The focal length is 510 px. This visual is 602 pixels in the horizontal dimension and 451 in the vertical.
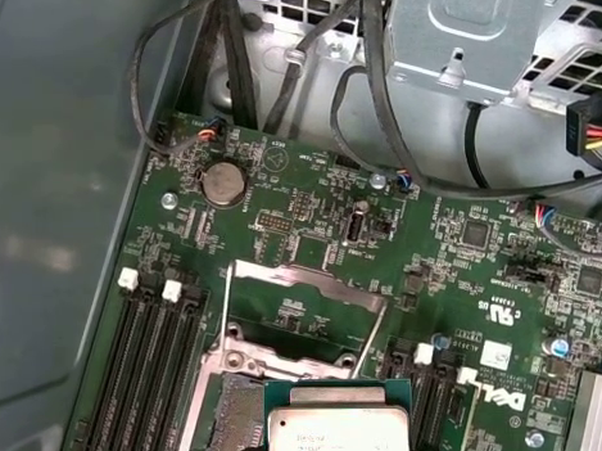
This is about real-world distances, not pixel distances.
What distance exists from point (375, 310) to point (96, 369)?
0.13 meters

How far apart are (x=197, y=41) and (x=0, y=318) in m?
0.17

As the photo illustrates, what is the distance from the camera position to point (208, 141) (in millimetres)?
247

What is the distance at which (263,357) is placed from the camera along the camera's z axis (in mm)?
226

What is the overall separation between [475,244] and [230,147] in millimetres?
127

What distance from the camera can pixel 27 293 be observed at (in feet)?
0.57

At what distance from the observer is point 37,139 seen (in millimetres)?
158

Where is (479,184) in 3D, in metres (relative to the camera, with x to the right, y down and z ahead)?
(0.088, -0.020, 0.252)

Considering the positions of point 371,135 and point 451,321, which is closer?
point 451,321

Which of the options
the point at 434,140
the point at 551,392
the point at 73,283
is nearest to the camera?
the point at 73,283

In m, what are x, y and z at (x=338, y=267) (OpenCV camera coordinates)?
(0.018, 0.020, 0.241)

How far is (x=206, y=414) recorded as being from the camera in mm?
231

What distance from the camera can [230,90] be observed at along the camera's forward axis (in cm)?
26.3

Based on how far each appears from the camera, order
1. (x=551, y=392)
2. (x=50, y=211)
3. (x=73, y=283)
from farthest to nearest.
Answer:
(x=551, y=392) → (x=73, y=283) → (x=50, y=211)

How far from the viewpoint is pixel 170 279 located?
238 mm

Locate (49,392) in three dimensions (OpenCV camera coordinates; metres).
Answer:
(-0.106, 0.070, 0.209)

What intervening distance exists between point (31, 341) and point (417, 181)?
16.9cm

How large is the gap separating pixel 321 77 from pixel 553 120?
0.403 feet

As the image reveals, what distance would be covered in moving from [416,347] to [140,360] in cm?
12.6

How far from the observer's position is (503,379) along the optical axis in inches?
9.23

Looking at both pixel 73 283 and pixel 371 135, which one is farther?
pixel 371 135

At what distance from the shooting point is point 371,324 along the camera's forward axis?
0.779ft

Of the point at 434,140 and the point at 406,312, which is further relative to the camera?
the point at 434,140
